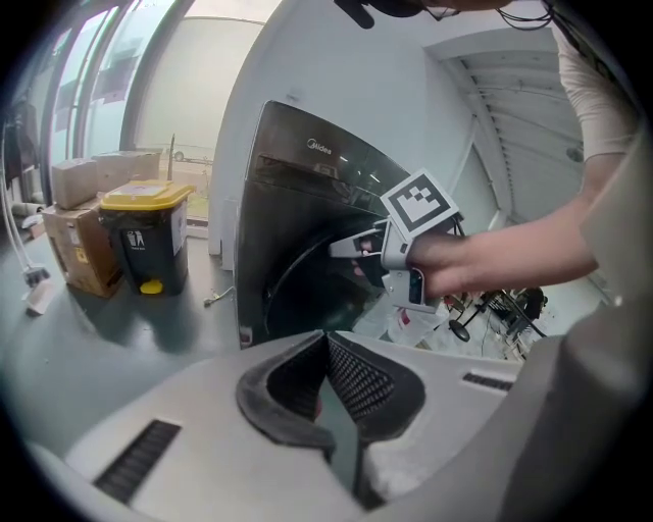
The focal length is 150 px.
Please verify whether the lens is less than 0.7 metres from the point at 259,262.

Yes

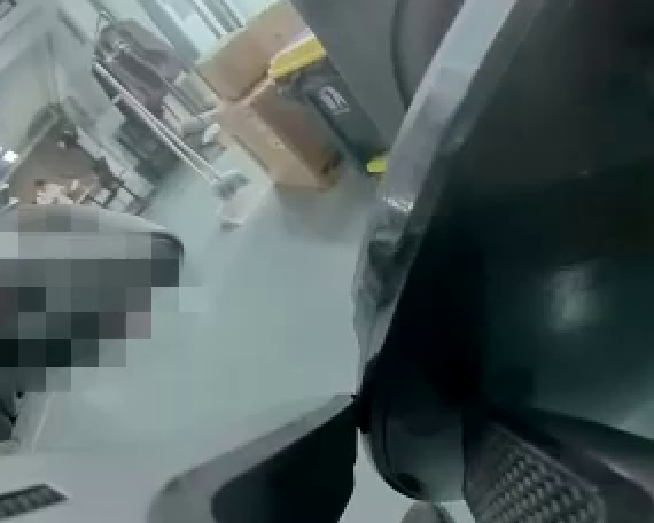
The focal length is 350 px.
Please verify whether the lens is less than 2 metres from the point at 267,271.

Yes

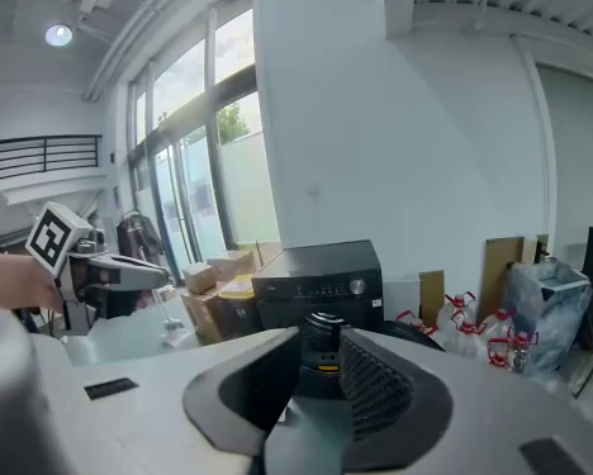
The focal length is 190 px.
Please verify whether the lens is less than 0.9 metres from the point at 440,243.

No

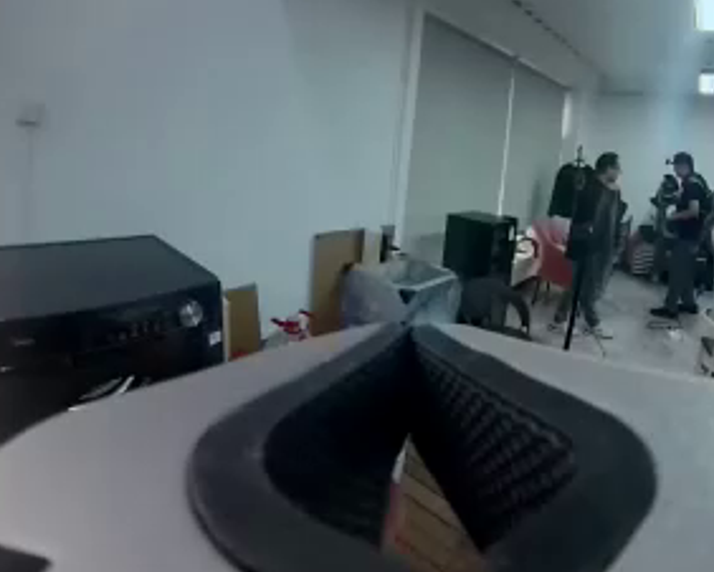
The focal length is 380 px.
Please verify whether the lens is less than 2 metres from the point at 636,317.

No

